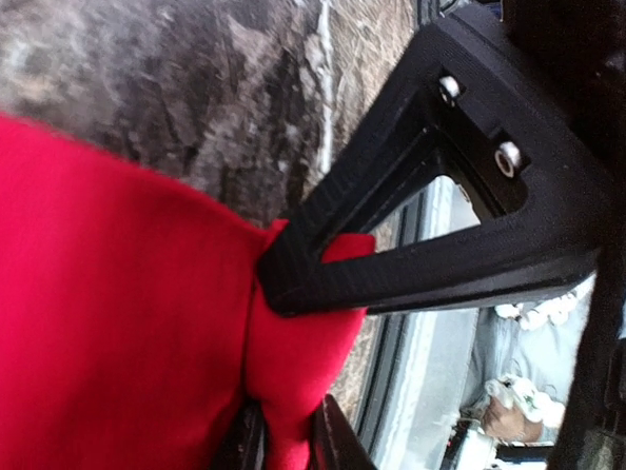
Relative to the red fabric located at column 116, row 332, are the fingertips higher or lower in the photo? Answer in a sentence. In the photo, the fingertips appear lower than the red fabric located at column 116, row 332.
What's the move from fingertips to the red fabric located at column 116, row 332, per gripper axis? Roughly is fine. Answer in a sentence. For the tool tip to get to the red fabric, move it 3 cm left, 4 cm up and 2 cm back.
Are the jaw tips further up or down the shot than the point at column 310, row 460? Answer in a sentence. In the shot, the jaw tips appear further up.
